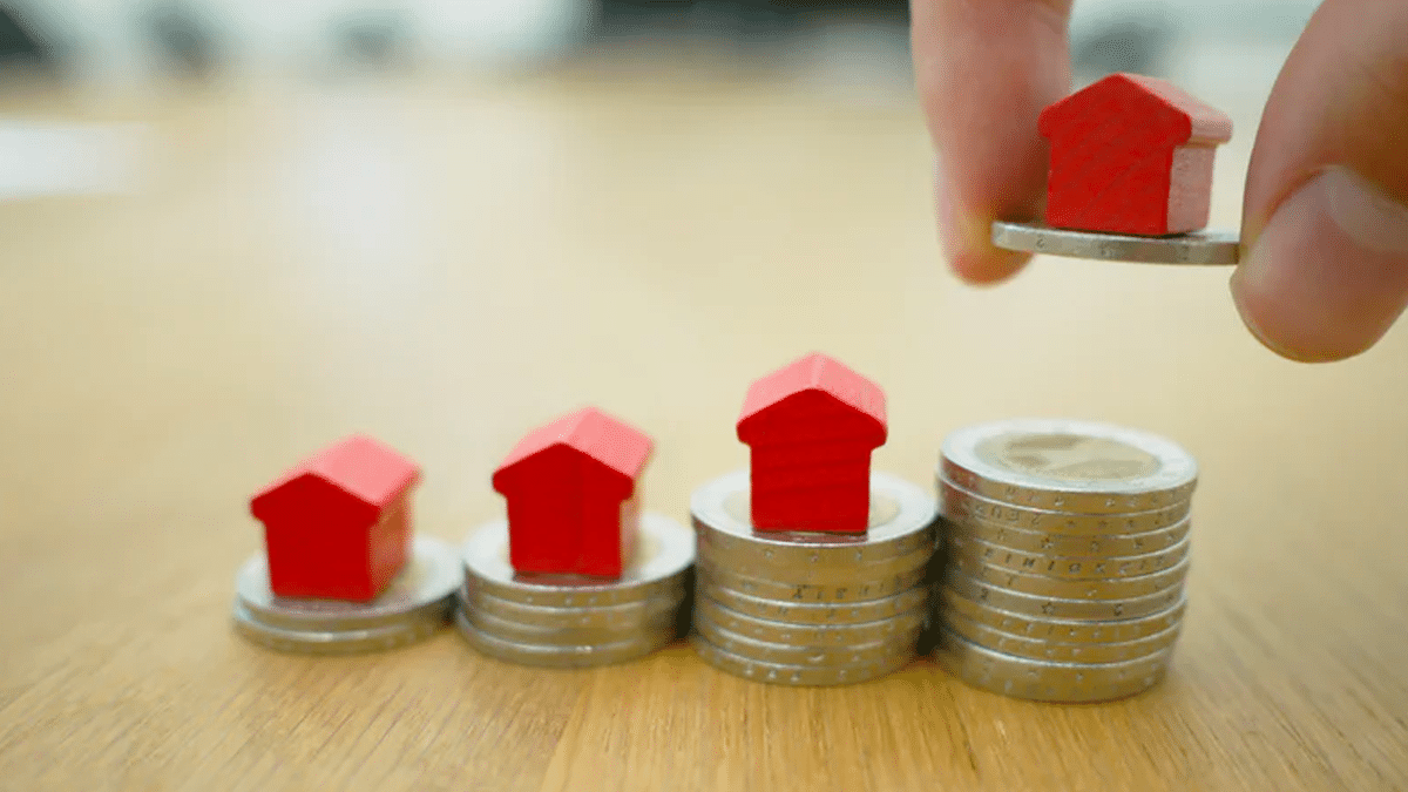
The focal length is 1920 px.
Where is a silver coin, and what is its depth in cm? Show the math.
Position in the image: (1068, 467)
Edges: (943, 455), (1195, 475)
Size in the image = sqrt((1195 - 943)^2 + (475 - 455)^2) = 253 px
Real size ≈ 2.6 cm
Depth = focal length * real size / size in the image = 1920 * 2.6 / 253 = 19.7 cm
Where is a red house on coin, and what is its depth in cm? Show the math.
Position in the image: (1131, 158)
Edges: (1050, 167), (1231, 137)
Size in the image = sqrt((1231 - 1050)^2 + (167 - 137)^2) = 183 px
Real size ≈ 1.8 cm
Depth = focal length * real size / size in the image = 1920 * 1.8 / 183 = 18.9 cm
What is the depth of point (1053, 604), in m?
0.20
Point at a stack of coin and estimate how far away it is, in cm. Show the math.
Position in the image: (1062, 559)
Edges: (1050, 699), (1073, 422)
Size in the image = sqrt((1073 - 1050)^2 + (699 - 422)^2) = 278 px
Real size ≈ 2.8 cm
Depth = focal length * real size / size in the image = 1920 * 2.8 / 278 = 19.3 cm
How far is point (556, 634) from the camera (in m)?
0.20
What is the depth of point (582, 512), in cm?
20.2
